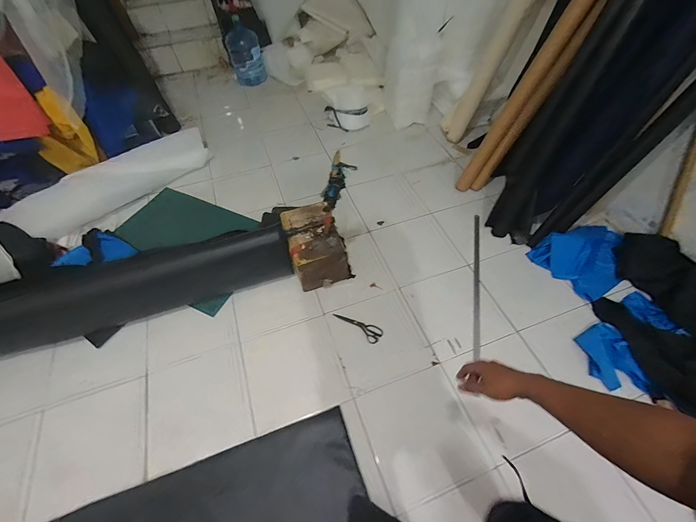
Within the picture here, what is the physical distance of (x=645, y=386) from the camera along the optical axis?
1274 mm

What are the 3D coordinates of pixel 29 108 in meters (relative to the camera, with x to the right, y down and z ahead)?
(-1.774, -0.849, 1.725)

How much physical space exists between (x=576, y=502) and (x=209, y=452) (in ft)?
4.154

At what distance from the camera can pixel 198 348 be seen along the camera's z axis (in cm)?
142.4

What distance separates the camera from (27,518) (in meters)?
1.072

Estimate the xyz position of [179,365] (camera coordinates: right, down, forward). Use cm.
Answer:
(-75.3, 46.6, 138.4)

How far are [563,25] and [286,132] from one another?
1.752 meters

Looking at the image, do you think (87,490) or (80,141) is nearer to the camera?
(87,490)

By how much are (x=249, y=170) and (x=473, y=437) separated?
6.219 feet

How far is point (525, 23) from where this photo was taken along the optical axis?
1619 millimetres

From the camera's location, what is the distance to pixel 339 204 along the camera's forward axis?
73.16 inches

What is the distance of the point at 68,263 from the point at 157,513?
4.435 feet

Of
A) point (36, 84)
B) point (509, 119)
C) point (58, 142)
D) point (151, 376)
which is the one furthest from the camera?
point (58, 142)

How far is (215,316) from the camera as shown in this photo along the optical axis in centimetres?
149.1

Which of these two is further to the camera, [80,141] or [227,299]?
[80,141]

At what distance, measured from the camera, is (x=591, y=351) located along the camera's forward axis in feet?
4.471

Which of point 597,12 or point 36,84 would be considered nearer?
point 597,12

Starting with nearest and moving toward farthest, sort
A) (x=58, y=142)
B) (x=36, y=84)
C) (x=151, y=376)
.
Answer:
(x=151, y=376) < (x=36, y=84) < (x=58, y=142)

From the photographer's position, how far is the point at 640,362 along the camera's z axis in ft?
4.303

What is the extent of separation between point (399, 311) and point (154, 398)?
1.137m

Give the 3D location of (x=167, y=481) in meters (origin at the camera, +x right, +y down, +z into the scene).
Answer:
(-0.667, 0.816, 1.145)

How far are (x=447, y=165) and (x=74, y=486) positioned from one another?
2.453 m

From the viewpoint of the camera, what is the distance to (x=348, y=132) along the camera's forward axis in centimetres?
219.6
